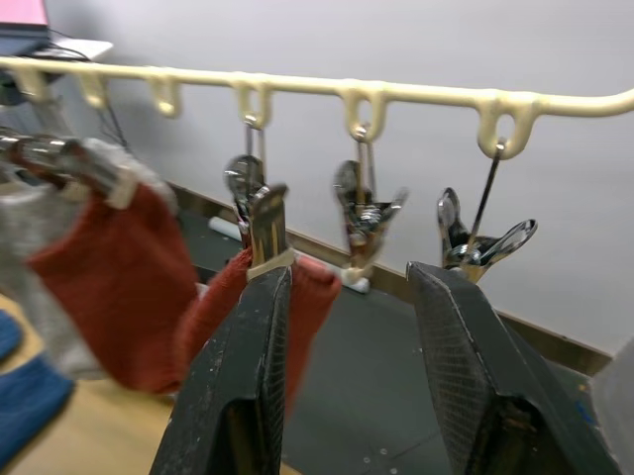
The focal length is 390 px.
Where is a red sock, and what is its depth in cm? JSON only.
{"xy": [120, 272], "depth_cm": 22.2}
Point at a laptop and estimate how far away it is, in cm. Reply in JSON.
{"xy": [23, 17], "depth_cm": 95.4}
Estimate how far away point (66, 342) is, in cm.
24.8
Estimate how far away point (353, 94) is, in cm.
17.4
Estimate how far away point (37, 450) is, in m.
0.282
